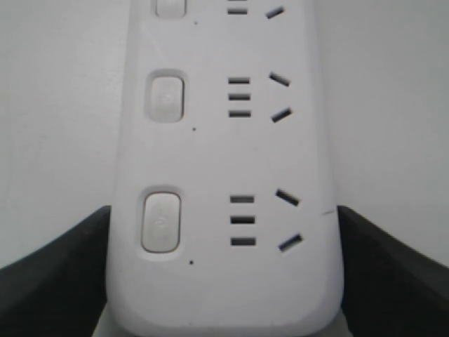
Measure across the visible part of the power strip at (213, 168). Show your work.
Actual size: about 7.2 cm
Edges: (116, 168), (330, 168)
Apparent size = 330 - 116 = 214 px
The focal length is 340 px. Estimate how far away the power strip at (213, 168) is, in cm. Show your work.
Depth = focal length * actual size / apparent size = 340 * 7.2 / 214 = 11.4 cm
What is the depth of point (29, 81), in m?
0.147
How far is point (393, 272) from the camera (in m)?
0.085
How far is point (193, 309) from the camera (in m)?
0.098
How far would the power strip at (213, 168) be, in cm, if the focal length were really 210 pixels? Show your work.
Depth = focal length * actual size / apparent size = 210 * 7.2 / 214 = 7.1 cm
